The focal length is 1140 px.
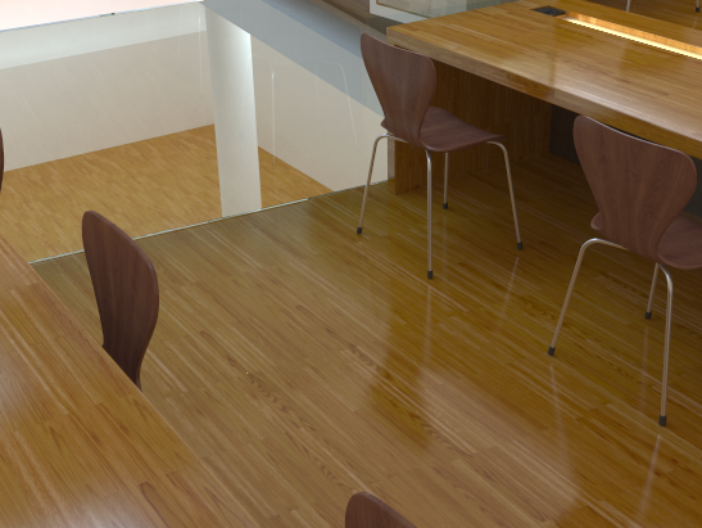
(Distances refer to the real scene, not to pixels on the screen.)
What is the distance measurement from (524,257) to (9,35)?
1.74 meters

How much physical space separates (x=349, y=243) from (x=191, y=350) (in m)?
0.82

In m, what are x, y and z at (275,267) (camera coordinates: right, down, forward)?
(-0.24, 0.01, 3.67)

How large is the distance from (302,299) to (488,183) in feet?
3.63

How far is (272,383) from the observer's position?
304 cm

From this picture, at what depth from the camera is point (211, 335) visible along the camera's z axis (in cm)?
328

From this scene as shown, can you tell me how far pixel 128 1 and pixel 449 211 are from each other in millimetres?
12294

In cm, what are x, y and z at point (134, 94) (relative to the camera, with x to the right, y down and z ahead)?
(-70, -55, 368)

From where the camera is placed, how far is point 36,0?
14689 millimetres

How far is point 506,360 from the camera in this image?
312 cm

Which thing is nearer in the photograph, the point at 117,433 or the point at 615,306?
the point at 117,433

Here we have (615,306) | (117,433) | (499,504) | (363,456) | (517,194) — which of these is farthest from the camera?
(517,194)

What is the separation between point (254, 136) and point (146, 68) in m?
0.47

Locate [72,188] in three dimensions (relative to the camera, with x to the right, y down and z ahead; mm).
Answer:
(-913, -248, 3703)

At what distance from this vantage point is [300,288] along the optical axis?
3533mm

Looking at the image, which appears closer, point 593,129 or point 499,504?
point 499,504

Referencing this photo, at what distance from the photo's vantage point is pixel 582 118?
2805 millimetres

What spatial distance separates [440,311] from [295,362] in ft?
1.65

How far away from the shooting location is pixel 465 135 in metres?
3.64

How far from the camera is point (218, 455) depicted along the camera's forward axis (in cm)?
275

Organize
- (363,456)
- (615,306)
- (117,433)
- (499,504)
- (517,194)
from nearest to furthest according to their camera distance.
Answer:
1. (117,433)
2. (499,504)
3. (363,456)
4. (615,306)
5. (517,194)

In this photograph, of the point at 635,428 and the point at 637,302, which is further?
the point at 637,302

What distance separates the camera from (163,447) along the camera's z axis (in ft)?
5.74
